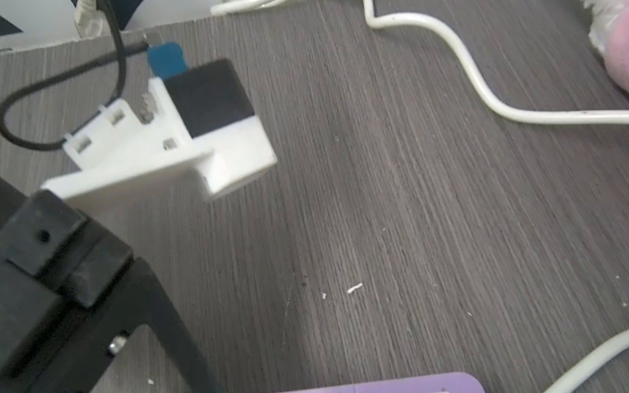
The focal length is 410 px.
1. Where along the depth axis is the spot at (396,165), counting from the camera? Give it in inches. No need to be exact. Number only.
11
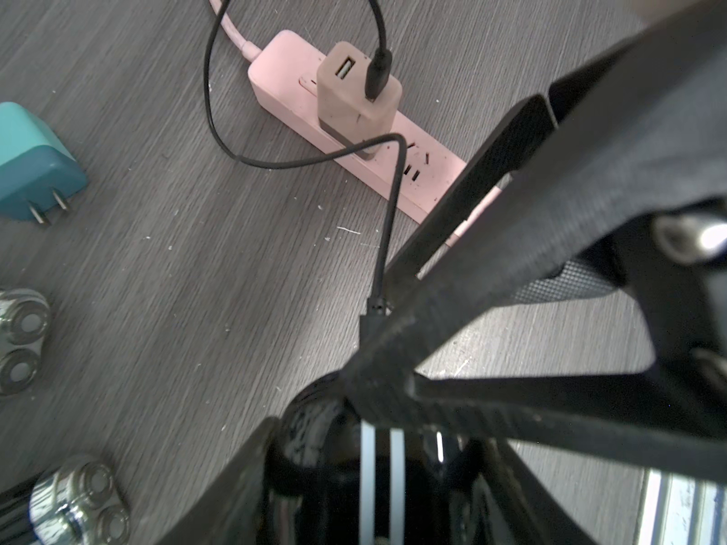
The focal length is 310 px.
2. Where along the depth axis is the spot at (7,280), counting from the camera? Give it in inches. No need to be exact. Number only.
7
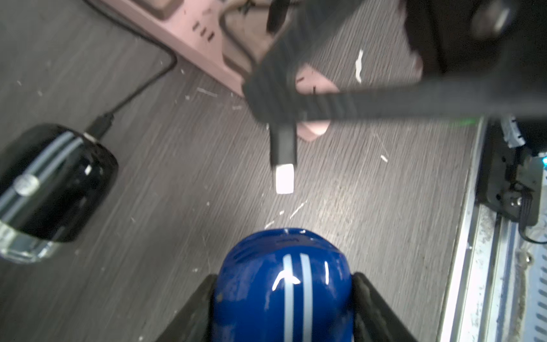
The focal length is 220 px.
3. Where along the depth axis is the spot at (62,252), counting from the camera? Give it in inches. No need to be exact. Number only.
6
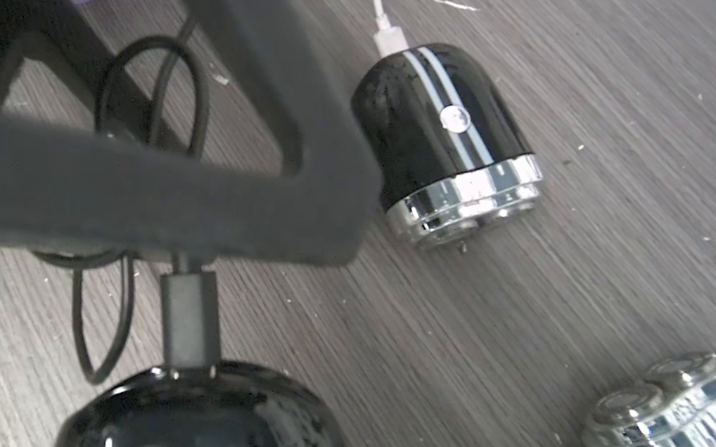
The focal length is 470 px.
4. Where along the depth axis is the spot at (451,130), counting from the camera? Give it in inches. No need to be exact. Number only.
7
